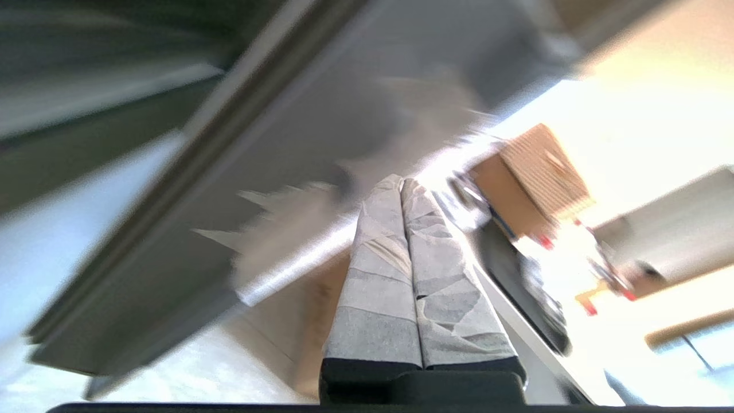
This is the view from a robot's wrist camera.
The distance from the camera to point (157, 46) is 0.574 metres.
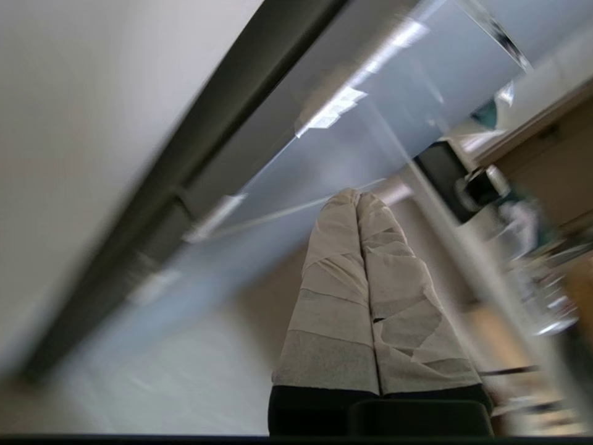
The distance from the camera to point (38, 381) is 1.004 metres.
